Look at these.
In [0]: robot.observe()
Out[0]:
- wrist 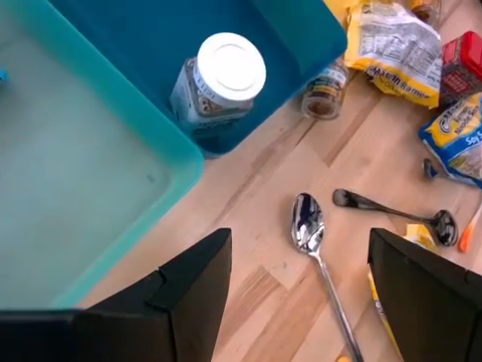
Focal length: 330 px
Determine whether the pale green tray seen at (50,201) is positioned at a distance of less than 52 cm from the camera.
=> yes
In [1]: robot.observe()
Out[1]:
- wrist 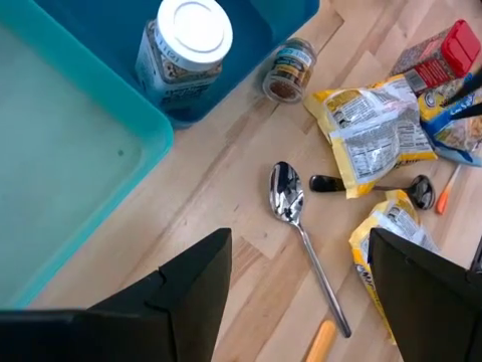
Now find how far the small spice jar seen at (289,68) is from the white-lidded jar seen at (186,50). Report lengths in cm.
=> 14.0 cm
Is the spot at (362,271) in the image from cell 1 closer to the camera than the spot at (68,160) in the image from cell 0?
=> no
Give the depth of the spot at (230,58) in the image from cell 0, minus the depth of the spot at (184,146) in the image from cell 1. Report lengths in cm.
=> -9.2 cm
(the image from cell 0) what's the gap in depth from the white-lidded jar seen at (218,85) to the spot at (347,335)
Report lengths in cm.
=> 12.3 cm
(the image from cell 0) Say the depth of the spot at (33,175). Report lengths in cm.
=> 25.8 cm
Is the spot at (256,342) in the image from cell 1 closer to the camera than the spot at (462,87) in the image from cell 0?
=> yes
